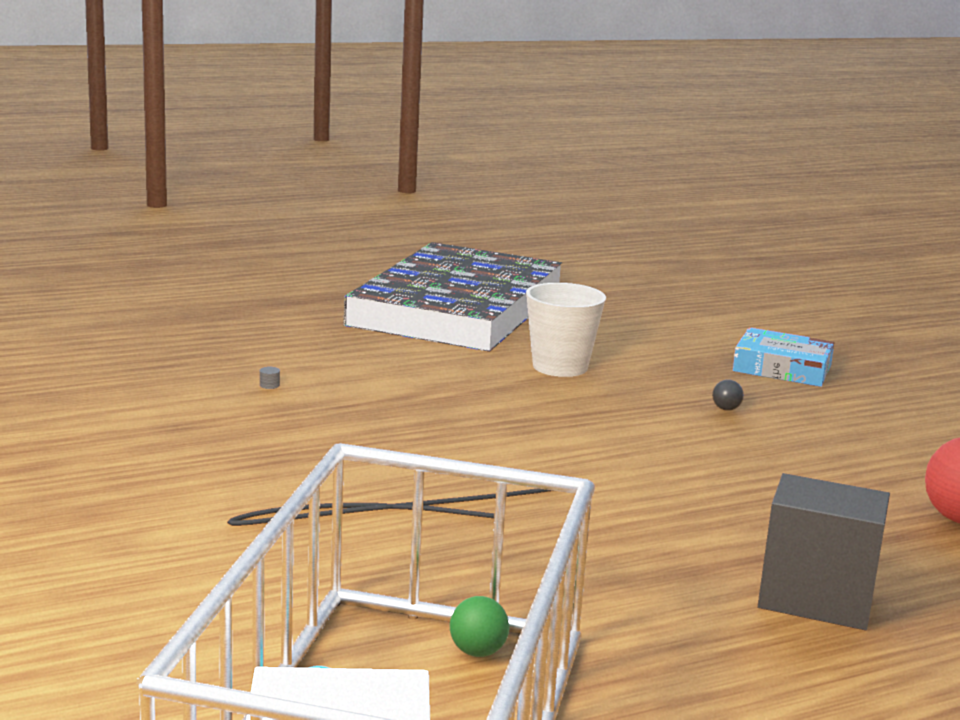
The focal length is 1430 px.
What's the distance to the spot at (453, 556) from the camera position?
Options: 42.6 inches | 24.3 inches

42.6 inches

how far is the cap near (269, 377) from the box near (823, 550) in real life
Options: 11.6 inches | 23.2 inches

23.2 inches

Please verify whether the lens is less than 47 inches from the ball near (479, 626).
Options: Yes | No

Yes

